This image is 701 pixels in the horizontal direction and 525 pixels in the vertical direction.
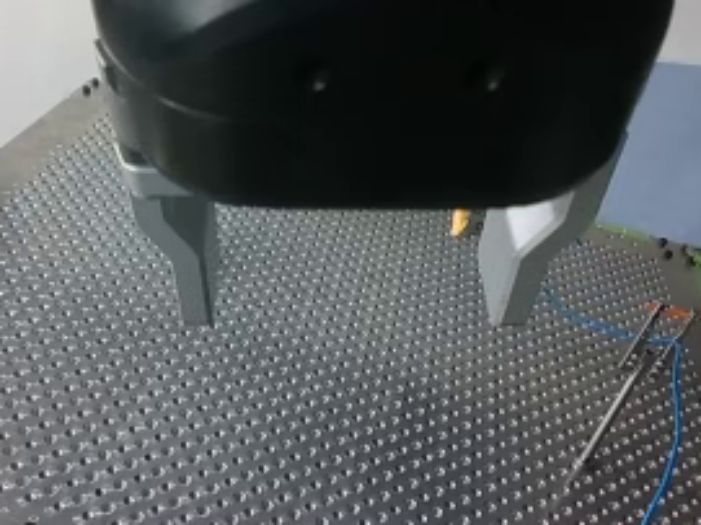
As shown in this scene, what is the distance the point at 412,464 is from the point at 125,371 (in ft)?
0.780

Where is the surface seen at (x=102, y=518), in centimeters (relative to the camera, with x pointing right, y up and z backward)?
(-16.1, -16.7, -50.2)

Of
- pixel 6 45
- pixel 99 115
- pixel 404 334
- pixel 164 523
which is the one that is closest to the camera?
pixel 164 523

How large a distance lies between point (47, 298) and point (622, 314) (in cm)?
59.4

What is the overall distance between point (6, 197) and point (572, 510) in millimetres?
597

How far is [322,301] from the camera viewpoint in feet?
2.490

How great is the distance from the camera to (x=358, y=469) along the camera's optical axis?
23.43 inches

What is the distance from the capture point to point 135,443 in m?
0.561

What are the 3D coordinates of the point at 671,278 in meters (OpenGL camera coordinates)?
(0.382, -0.019, -0.973)

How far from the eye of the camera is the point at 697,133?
119.1 centimetres

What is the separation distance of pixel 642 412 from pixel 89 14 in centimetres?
119.0

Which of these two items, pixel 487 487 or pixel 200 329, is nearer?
pixel 487 487

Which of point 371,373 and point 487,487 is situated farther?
point 371,373

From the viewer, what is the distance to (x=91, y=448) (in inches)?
21.48

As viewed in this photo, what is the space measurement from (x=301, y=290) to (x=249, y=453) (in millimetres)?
220

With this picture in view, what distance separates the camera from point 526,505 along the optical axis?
60.9 centimetres

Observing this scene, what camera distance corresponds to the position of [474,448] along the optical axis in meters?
0.645

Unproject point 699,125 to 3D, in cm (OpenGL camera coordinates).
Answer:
(51.2, 20.2, -120.1)

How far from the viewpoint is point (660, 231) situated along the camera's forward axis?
1.077 meters

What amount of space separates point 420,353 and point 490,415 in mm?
86

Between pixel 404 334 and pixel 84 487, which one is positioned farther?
pixel 404 334

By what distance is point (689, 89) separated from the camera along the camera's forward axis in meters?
1.240

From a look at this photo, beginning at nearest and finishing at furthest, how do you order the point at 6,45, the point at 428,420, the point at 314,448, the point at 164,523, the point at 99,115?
1. the point at 164,523
2. the point at 314,448
3. the point at 428,420
4. the point at 99,115
5. the point at 6,45
